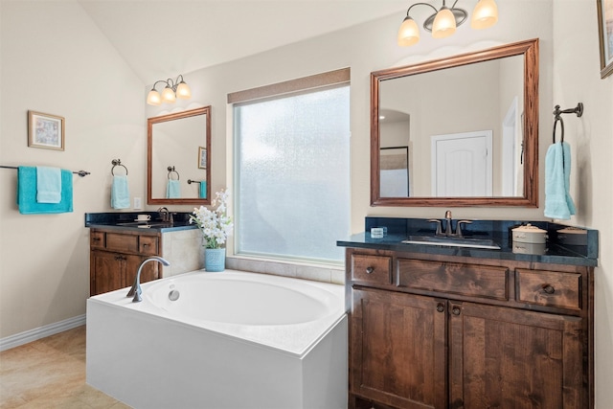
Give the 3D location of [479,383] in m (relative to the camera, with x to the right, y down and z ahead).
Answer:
(0.77, 0.80, 1.45)

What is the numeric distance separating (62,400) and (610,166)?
2.92 metres

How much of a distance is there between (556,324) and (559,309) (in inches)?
2.4

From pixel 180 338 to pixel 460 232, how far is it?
163 centimetres

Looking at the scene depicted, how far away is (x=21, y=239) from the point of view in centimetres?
261

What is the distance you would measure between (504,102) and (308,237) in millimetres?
1622

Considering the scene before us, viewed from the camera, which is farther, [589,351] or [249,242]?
[249,242]

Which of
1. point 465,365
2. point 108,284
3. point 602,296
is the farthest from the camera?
point 108,284

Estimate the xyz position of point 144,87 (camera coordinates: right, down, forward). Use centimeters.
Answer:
(-175, -126, 349)

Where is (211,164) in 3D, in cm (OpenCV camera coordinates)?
(-89, -37, 301)

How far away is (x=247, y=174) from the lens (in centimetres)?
296

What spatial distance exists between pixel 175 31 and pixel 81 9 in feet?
3.12

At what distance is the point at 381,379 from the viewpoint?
1.65 metres

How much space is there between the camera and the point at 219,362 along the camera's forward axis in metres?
1.48

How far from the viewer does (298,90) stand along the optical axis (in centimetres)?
256

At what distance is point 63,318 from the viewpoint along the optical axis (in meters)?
2.90

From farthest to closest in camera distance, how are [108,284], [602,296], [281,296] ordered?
[108,284] → [281,296] → [602,296]

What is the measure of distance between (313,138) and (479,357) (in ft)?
6.04

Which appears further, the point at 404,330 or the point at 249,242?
the point at 249,242

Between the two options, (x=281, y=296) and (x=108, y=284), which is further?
(x=108, y=284)

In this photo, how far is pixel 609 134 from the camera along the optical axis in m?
1.15

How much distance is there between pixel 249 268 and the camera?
2.81 metres

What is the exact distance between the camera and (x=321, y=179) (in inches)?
102
